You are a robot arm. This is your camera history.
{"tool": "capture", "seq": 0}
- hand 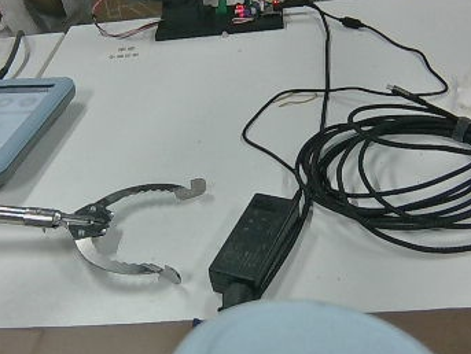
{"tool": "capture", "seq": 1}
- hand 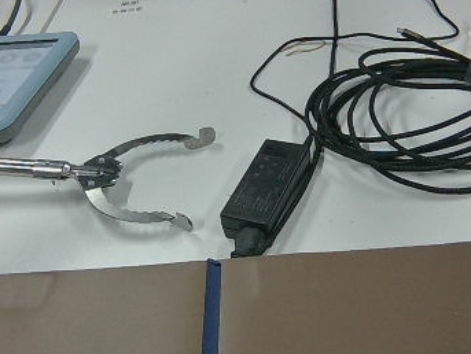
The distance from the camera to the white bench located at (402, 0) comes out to 32.5 inches.
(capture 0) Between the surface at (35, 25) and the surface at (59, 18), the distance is 2.2 inches.
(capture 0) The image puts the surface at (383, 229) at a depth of 23.3 inches.
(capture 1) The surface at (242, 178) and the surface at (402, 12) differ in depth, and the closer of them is the surface at (242, 178).
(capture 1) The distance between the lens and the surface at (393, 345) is 14.5 inches.
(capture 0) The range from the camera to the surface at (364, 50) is 34.1 inches.
